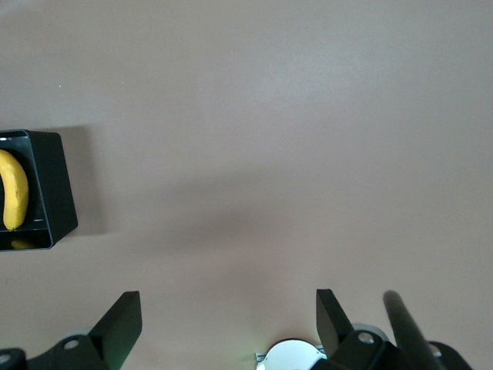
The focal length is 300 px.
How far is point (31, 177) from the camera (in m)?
0.664
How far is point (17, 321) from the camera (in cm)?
76.9
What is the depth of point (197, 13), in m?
0.586
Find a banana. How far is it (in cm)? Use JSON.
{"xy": [14, 179], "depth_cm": 63.0}
